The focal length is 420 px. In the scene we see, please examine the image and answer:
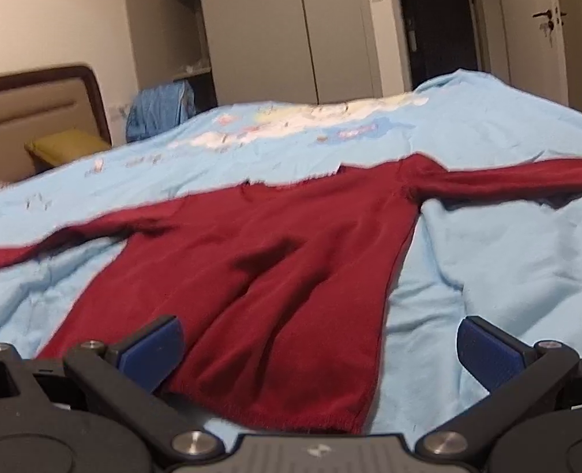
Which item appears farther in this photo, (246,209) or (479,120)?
(479,120)

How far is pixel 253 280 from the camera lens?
40.0 centimetres

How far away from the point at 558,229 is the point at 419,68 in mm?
4257

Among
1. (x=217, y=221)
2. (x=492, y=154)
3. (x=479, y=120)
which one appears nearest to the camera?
(x=217, y=221)

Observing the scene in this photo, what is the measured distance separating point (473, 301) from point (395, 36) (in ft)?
9.80

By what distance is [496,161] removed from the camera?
0.63 meters

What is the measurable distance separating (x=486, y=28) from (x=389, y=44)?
1640 mm

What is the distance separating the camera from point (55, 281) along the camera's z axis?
48.2cm

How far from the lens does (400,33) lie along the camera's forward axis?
9.188 feet

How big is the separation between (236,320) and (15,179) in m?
1.91

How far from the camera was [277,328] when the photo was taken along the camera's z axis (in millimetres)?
331

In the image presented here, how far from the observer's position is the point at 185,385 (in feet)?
0.95

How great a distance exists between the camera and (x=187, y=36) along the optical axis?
11.792 feet

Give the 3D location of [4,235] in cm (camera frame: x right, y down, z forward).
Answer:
(-55.8, 0.5, 69.7)

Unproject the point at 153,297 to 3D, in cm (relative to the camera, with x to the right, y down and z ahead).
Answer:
(-13.4, 6.0, 40.1)

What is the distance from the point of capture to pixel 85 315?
39.0 centimetres

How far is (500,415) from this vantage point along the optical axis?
0.06 meters

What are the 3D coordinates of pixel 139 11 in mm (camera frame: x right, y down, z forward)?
(-1269, -1804, 2976)

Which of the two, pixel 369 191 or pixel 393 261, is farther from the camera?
pixel 369 191

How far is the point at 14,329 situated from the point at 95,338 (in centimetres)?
13.7

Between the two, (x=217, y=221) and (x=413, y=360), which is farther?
(x=217, y=221)

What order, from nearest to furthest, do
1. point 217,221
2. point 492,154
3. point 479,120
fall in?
1. point 217,221
2. point 492,154
3. point 479,120

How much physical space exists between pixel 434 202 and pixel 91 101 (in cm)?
239.9
